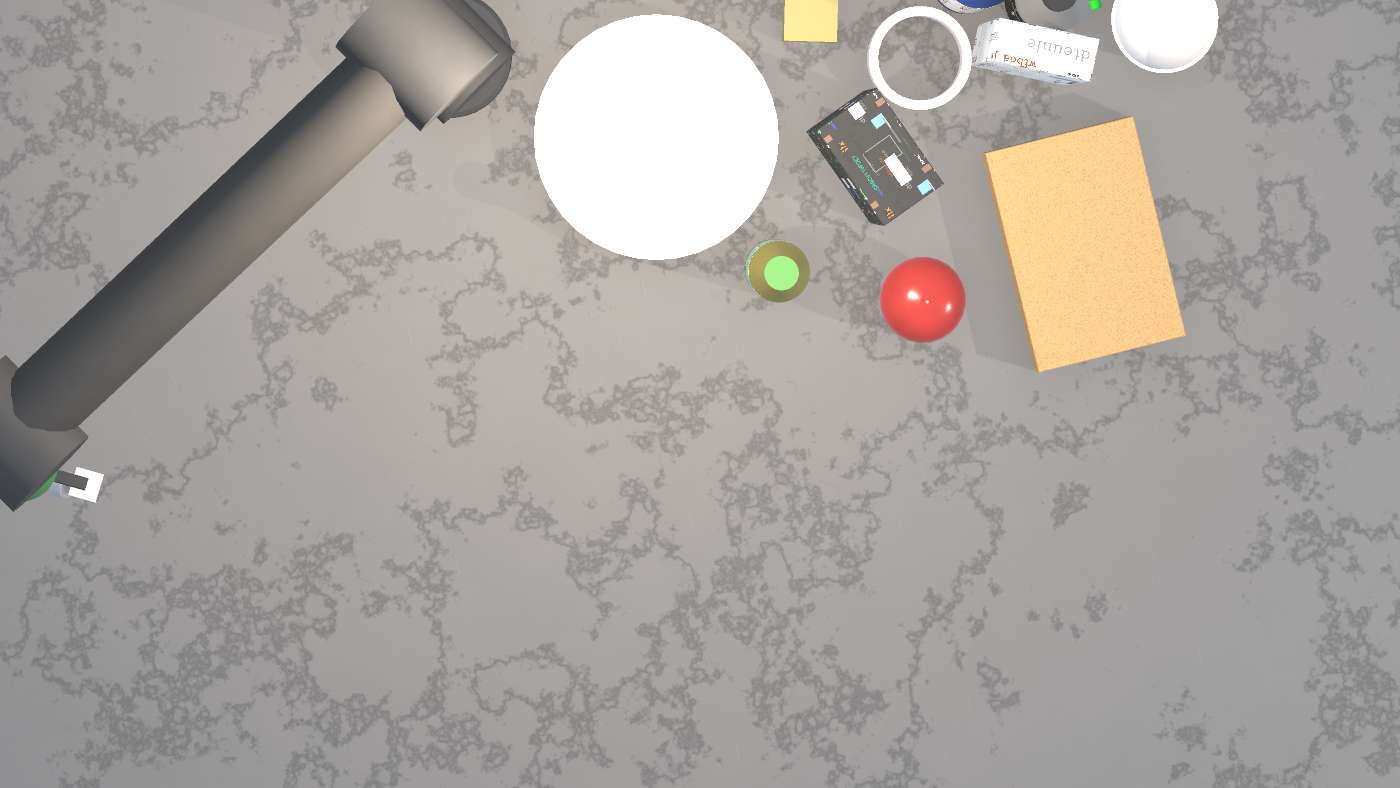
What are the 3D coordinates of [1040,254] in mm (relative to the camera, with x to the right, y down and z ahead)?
(306, -125, 3345)

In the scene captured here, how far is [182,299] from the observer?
115.85 inches

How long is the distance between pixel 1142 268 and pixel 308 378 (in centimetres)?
75.9

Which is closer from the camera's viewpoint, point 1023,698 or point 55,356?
point 55,356

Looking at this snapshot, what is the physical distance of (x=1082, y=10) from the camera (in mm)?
3246

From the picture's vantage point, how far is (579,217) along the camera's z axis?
334.6 centimetres

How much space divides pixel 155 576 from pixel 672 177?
59.1cm

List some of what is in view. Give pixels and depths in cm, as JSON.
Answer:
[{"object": "box", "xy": [875, 157], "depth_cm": 320.7}]

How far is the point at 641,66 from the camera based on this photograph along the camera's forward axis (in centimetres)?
335.1

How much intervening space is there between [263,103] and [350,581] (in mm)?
439

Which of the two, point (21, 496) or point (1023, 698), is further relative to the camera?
point (1023, 698)

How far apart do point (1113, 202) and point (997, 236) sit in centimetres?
11.0

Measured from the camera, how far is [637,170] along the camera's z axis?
11.016 ft

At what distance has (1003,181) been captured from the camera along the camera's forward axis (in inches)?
131.48

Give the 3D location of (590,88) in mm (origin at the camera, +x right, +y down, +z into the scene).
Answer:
(-98, -275, 3348)

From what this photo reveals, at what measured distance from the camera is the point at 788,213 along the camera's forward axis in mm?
3368

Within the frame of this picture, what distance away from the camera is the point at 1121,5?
335.1 cm
